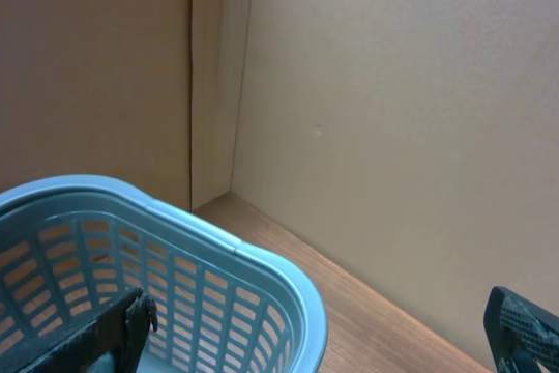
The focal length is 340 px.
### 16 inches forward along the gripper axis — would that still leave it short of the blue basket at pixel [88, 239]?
No.

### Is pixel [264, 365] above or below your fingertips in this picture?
Below.

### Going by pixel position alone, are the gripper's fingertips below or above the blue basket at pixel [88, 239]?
Below.

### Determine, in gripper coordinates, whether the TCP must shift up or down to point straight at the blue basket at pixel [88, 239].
Down.

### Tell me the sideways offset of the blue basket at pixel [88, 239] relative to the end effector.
0.246 metres to the left.

